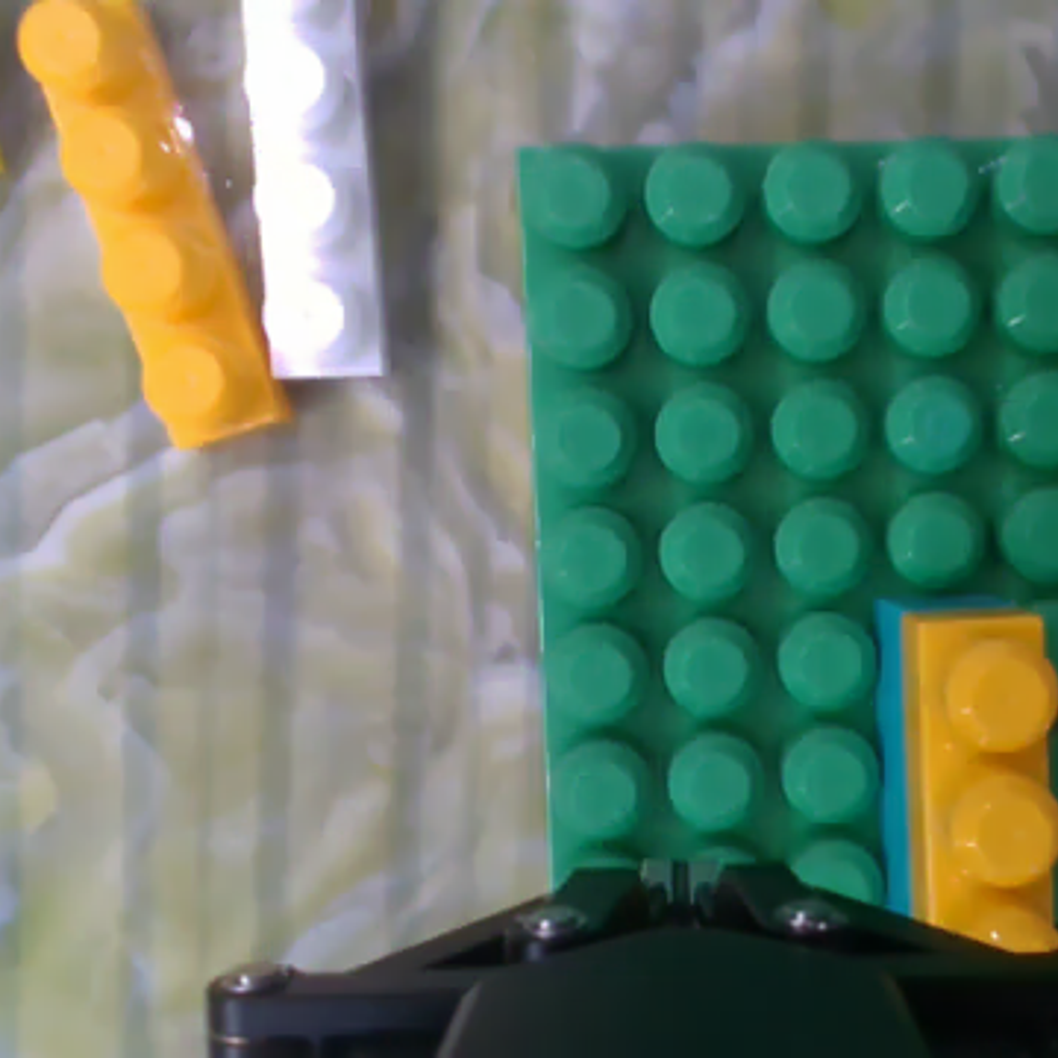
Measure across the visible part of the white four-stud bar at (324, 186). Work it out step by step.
Actual span ≈ 3.1 cm
Endpoints: (253, 192), (367, 183)
Span in pixels = √((367 − 253)² + (192 − 183)²) = 114 px
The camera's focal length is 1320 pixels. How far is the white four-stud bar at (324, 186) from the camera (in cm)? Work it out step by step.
Distance = focal length × actual span ÷ span in pixels = 1320 × 3.1 ÷ 114 = 35.9 cm
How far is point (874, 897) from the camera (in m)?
0.36
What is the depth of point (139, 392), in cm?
39.8
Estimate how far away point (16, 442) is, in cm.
39.6
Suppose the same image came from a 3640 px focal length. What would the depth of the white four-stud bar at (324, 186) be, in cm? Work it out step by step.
Distance = focal length × actual span ÷ span in pixels = 3640 × 3.1 ÷ 114 = 99.0 cm
